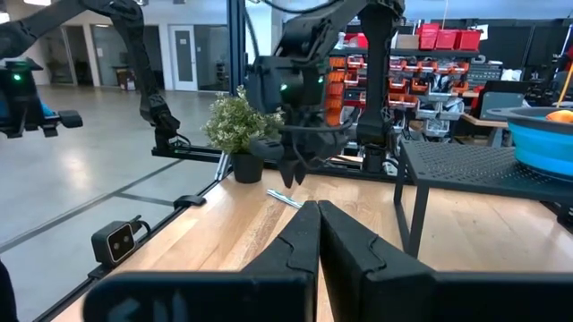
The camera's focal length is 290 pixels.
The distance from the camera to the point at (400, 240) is 0.49 metres.
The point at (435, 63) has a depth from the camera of 2.04 metres.
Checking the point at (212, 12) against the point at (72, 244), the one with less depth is the point at (72, 244).
